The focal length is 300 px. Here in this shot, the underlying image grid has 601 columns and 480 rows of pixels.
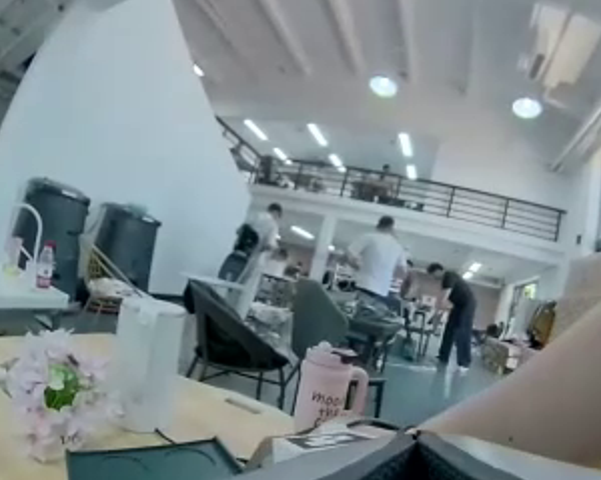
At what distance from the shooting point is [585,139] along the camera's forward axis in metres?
3.744

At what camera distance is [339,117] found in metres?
6.110

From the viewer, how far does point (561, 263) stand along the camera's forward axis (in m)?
4.442

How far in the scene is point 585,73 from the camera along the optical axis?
3.078 metres

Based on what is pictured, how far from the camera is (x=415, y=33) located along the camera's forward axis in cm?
442.9

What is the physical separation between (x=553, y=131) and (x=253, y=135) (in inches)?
260.16

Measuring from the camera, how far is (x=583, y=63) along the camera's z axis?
9.640 ft

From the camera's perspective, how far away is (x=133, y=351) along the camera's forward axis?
56.4 centimetres

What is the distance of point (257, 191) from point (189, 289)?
19.346 feet

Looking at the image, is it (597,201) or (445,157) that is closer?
(597,201)

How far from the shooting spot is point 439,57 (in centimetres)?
464.4

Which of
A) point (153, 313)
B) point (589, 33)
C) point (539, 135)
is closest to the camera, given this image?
point (153, 313)

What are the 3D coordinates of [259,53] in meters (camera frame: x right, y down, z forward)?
(-1.018, -3.833, 6.108)

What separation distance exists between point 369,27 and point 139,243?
4.885 metres

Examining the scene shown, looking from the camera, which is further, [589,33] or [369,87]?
[369,87]

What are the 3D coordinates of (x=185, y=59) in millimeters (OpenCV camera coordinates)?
(-1551, -2267, 3756)

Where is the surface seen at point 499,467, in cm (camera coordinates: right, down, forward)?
(5.1, 6.4, 5.7)

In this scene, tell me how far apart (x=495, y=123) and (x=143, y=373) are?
6.595 meters

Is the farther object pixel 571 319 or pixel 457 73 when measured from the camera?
pixel 457 73

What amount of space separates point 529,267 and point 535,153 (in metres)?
2.419

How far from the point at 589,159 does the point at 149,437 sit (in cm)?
682.7

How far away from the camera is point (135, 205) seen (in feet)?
11.580

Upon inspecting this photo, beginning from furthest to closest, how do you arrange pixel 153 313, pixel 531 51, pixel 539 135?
pixel 539 135 > pixel 531 51 > pixel 153 313
